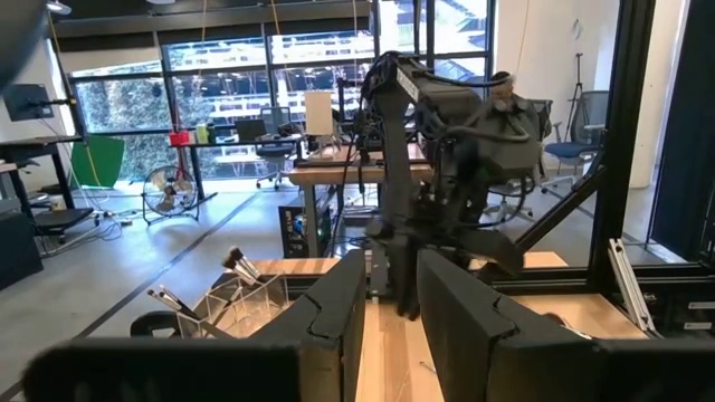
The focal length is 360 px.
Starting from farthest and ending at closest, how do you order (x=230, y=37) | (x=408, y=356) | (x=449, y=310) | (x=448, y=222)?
1. (x=230, y=37)
2. (x=408, y=356)
3. (x=448, y=222)
4. (x=449, y=310)

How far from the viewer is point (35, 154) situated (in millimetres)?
3254

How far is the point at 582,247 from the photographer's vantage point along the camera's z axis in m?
2.663

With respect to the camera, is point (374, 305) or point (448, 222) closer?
point (448, 222)

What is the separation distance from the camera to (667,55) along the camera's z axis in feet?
9.700

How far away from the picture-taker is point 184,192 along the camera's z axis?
4.009m

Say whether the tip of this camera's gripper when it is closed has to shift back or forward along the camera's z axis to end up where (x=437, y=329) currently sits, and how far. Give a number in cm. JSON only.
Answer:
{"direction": "back", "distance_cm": 2.3}

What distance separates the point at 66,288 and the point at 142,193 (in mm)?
1560

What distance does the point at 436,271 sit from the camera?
0.089 metres

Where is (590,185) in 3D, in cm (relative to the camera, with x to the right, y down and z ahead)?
(39.0, -3.1, 60.8)

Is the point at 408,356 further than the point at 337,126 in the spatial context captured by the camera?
No

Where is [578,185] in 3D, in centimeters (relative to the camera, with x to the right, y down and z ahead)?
(37.4, -3.2, 61.6)

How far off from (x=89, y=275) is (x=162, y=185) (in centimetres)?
139.0

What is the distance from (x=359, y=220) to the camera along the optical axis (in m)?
2.963

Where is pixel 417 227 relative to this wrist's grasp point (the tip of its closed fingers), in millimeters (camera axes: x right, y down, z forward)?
(55, 7, 299)

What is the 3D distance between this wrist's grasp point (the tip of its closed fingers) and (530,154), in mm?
284

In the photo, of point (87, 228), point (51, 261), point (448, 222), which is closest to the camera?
point (448, 222)

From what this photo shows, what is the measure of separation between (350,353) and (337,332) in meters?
0.012

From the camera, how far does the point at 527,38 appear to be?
3.715 m

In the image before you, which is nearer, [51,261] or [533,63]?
[51,261]

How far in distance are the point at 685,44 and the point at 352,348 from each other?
3.222 metres

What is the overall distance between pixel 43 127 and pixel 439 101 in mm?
4578

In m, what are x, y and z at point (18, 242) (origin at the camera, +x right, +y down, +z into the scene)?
(-2.603, 0.293, 2.732)

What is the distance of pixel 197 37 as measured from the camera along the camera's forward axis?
13.787 ft

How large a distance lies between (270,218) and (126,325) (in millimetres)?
1891

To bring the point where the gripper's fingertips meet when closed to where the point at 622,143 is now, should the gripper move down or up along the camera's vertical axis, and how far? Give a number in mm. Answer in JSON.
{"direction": "up", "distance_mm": 118}

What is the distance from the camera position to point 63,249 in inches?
127.29
